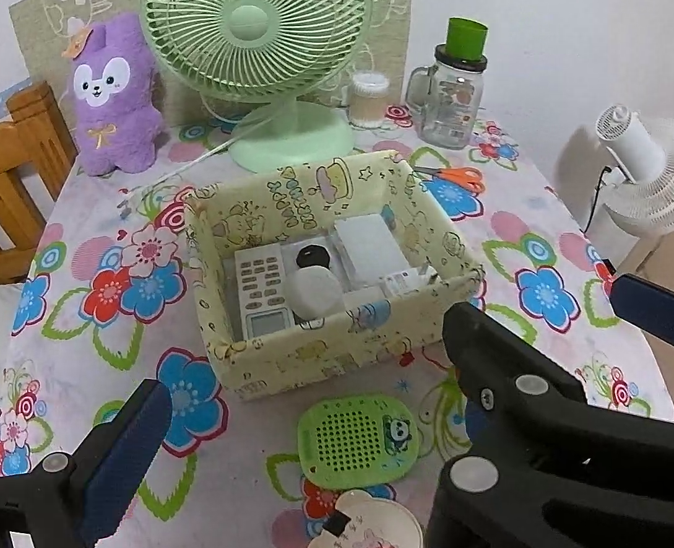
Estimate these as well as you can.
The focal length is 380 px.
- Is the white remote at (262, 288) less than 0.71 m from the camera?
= yes
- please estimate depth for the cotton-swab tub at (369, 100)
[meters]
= 0.500
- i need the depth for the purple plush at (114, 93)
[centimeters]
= 38.4
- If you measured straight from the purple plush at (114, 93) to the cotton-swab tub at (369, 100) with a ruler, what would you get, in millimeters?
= 349
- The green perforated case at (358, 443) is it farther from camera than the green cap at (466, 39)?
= no
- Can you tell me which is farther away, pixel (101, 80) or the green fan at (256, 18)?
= pixel (101, 80)
